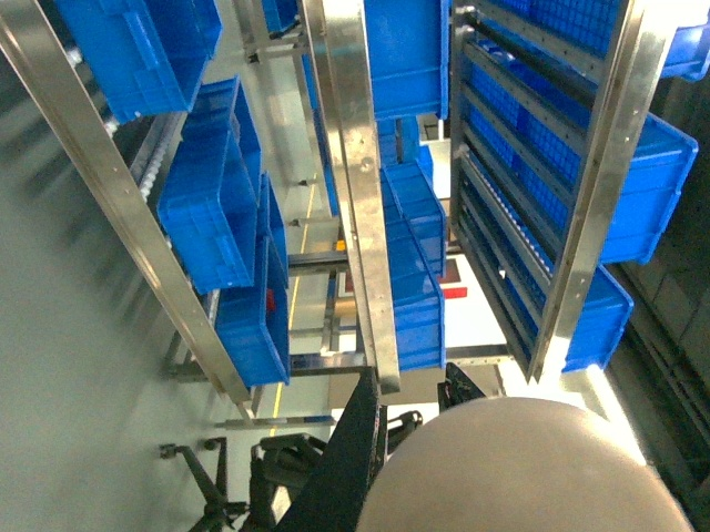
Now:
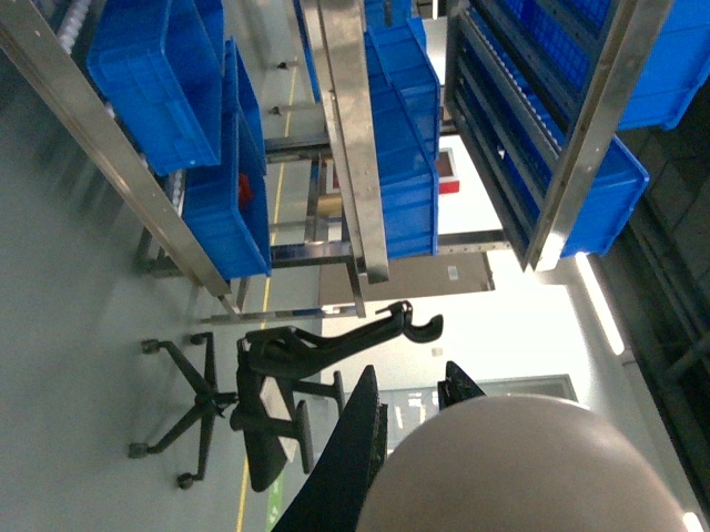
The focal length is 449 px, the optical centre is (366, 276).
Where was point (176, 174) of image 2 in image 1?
[214, 292]
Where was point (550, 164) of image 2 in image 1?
[544, 289]
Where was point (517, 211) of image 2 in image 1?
[519, 327]
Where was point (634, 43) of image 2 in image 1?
[600, 201]
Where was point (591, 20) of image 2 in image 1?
[567, 178]
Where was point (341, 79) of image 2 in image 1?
[362, 224]
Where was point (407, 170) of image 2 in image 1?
[417, 293]
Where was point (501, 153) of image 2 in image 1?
[502, 273]
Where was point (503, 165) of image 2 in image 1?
[503, 284]
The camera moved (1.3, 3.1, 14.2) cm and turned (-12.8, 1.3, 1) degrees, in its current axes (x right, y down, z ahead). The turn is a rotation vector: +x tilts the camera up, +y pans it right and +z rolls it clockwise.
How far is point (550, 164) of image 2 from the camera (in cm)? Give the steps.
Match in image 1: (544, 289)
Lens distortion: small
With the camera's turn undone = (544, 289) rotated by (12.8, -1.3, -1) degrees = (535, 185)
Parallax in y = 185 - 164 = 21 px
Pixels from centre = 185 - 276 = -91 px
Depth = (focal length * move down - pixels from centre * move ahead) / parallax = (449 * 3.1 - (-91) * 14.2) / 21 = (1391.9 - (-1292.2)) / 21 = 2684.1 / 21 = 127.8 cm
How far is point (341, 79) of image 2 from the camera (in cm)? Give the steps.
Match in image 1: (362, 224)
Lens distortion: small
With the camera's turn undone = (362, 224) rotated by (12.8, -1.3, -1) degrees = (349, 118)
Parallax in y = 118 - 79 = 39 px
Pixels from centre = 118 - 276 = -158 px
Depth = (focal length * move down - pixels from centre * move ahead) / parallax = (449 * 3.1 - (-158) * 14.2) / 39 = (1391.9 - (-2243.6)) / 39 = 3635.5 / 39 = 93.2 cm
